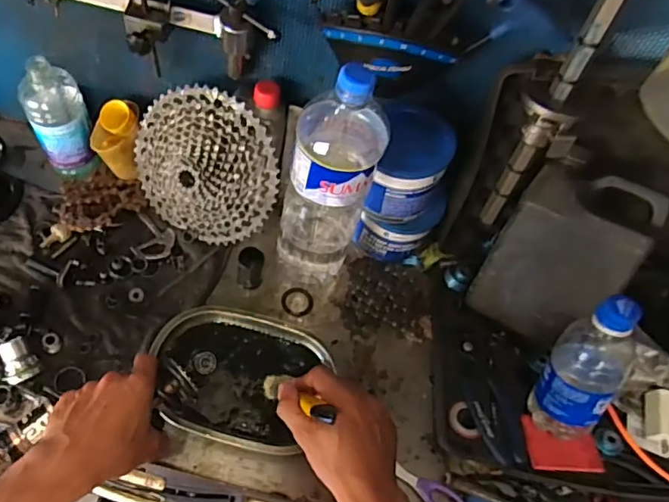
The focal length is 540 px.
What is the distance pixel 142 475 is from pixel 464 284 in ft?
1.521

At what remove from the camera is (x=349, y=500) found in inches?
18.13

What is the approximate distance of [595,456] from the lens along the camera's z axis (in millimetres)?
576

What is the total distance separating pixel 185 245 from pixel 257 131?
7.32 inches

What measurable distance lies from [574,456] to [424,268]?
278mm

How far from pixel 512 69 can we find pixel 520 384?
0.335 meters

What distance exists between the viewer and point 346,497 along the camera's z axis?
1.519 feet

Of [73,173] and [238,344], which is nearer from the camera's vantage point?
[238,344]

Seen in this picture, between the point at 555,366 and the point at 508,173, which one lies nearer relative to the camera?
the point at 555,366

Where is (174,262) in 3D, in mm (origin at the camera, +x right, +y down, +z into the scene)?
(-212, 15, 684)

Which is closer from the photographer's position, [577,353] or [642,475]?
[577,353]

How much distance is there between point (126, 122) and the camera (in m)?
0.670

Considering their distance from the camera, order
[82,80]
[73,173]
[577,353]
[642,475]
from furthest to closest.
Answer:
[73,173], [82,80], [642,475], [577,353]

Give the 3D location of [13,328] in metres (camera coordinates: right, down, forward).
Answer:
(-0.377, 0.091, 0.580)

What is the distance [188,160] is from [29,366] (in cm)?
29.5

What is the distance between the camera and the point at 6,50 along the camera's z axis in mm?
659

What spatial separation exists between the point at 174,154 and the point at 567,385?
49.0cm

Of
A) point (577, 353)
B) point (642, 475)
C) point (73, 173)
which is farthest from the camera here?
point (73, 173)

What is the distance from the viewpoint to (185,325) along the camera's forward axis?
24.67 inches

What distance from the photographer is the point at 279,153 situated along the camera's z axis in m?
0.652

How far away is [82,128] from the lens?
2.227ft

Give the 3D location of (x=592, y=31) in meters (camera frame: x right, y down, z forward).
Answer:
(0.212, -0.182, 0.497)

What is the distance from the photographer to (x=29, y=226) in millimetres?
673
